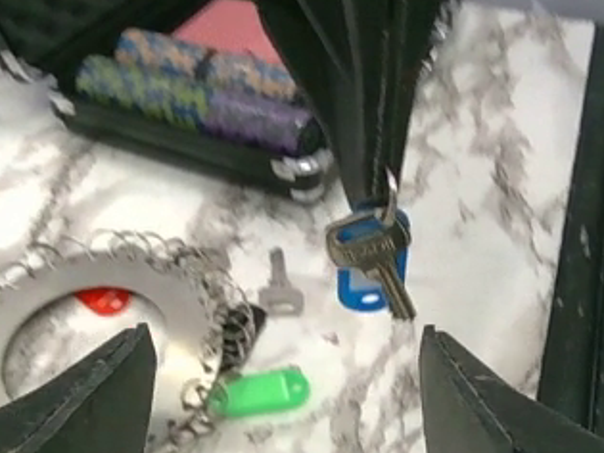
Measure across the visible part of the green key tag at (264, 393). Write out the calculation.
Real size ≈ 5.0 cm
Opposite edges: (209, 404), (309, 385)
Size in the image = √((309 - 209)² + (404 - 385)²) = 102 px
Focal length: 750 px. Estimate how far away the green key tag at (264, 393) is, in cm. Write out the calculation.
Depth = focal length · real size / size in the image = 750 · 5.0 / 102 = 36.8 cm
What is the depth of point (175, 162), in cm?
50.4
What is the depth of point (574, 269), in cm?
44.6
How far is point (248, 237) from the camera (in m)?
0.458
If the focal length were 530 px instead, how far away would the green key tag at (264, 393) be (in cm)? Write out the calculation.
Depth = focal length · real size / size in the image = 530 · 5.0 / 102 = 26.0 cm
